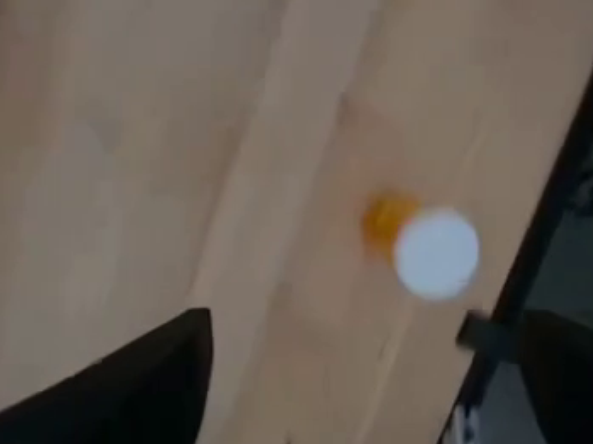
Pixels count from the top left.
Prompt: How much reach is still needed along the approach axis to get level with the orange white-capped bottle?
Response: About 160 millimeters

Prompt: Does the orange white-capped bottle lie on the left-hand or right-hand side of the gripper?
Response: Right

